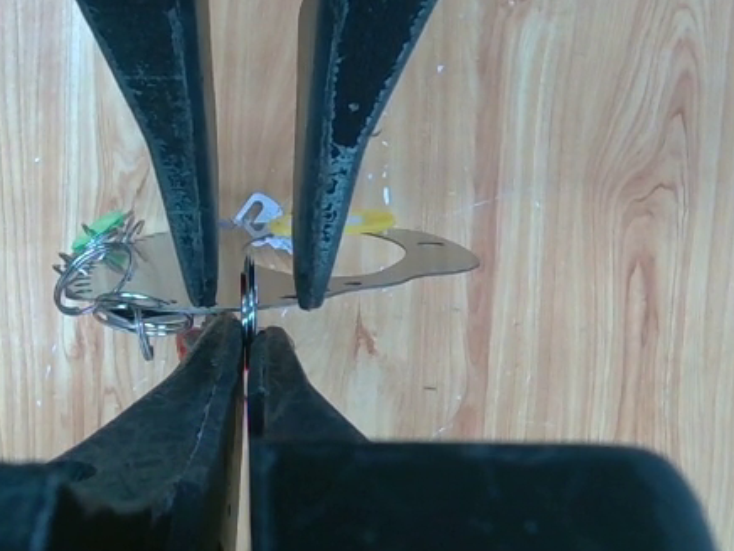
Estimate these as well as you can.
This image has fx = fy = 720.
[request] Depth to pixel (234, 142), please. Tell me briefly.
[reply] 35.0cm.
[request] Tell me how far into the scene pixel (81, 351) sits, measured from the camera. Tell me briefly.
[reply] Looks like 34.3cm.
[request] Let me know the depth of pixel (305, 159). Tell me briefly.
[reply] It's 11.2cm away.
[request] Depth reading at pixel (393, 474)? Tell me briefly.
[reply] Approximately 3.4cm.
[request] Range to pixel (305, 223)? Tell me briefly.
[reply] About 12.1cm from the camera.
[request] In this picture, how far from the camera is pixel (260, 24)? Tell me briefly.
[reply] Depth: 34.5cm.
